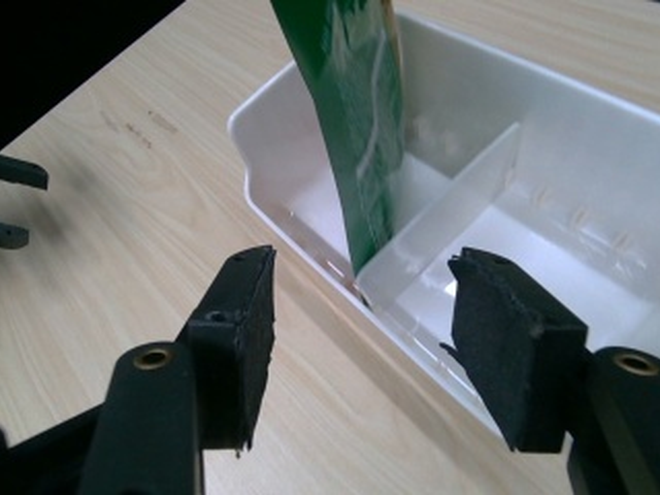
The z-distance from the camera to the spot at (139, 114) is 43 cm.
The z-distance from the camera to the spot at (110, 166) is 41 cm.
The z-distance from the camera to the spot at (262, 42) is 44 cm.
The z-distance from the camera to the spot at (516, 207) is 29 cm.
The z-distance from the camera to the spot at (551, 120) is 23 cm.
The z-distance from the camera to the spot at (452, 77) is 27 cm.
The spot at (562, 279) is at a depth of 26 cm.
